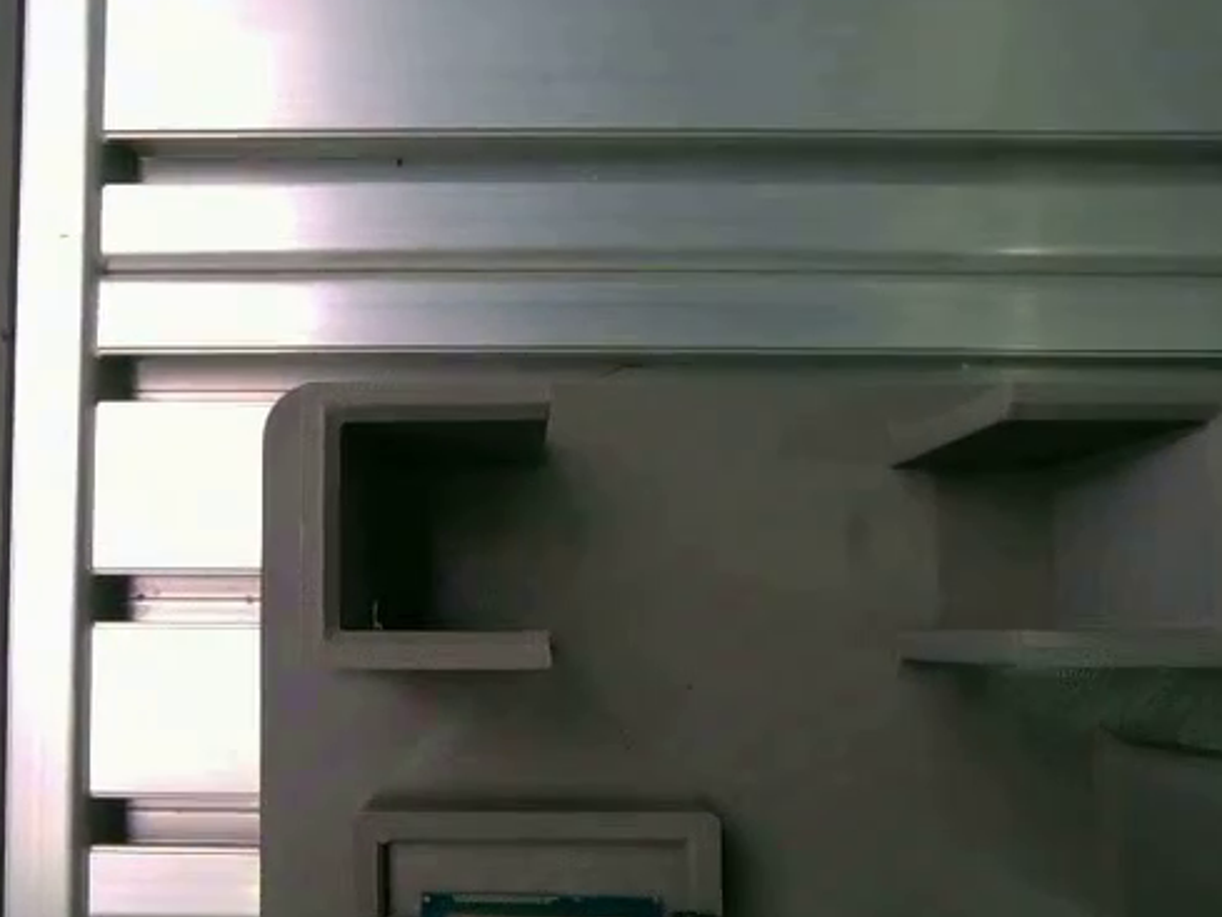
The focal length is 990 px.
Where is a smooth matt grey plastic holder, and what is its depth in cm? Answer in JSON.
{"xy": [1095, 533], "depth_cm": 15.4}
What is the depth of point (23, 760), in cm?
17.7
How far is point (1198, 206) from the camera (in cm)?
17.7
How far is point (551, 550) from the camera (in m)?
0.170
